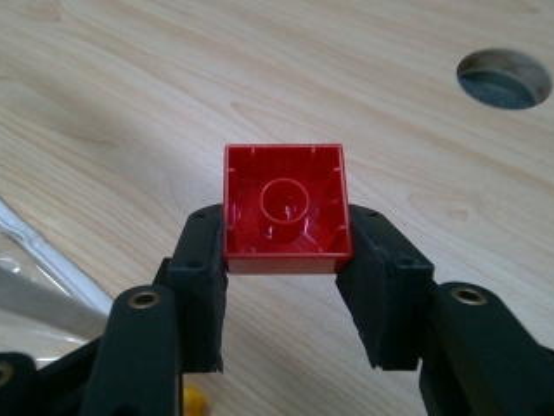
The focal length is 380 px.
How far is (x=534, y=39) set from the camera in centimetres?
24.0

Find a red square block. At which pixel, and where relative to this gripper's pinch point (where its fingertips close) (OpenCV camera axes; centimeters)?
(284, 203), offset (0.1, -0.8, -1.0)

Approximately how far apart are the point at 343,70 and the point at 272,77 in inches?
1.72

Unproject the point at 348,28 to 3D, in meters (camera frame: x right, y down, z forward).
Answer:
(0.047, -0.119, 0.254)

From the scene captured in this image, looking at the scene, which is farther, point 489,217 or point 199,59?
point 199,59

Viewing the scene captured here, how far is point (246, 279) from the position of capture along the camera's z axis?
0.565ft

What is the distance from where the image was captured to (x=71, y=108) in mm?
233

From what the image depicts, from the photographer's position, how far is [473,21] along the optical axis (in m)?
0.25

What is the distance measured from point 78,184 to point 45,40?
5.69 inches

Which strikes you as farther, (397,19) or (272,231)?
(397,19)

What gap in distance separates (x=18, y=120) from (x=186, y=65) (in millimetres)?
114

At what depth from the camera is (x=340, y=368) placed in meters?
0.15

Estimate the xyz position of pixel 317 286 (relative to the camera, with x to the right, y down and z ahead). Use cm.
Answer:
(1.8, 3.5, 17.0)

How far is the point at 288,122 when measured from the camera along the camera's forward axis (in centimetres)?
21.7

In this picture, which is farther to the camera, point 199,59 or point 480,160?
point 199,59

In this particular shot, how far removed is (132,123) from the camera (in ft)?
0.73

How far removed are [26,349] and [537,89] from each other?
0.30m

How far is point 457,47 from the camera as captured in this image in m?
0.24
